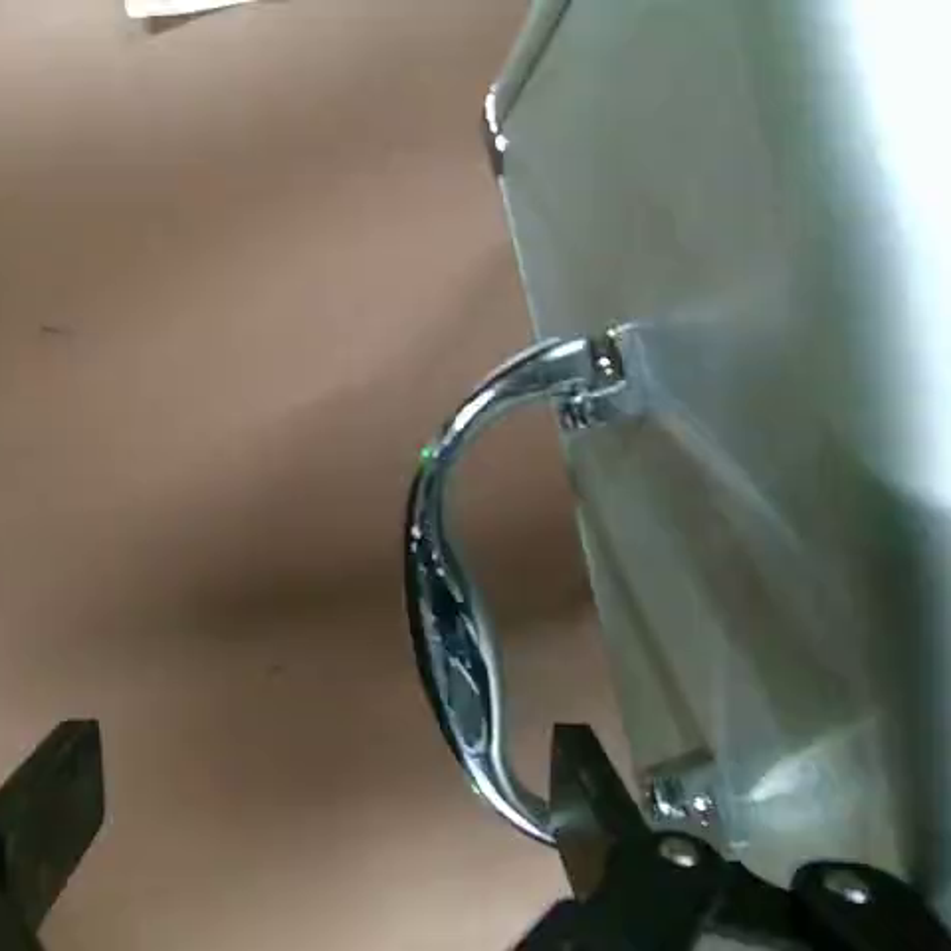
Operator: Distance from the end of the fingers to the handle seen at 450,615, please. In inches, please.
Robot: Approx. 1.5 in
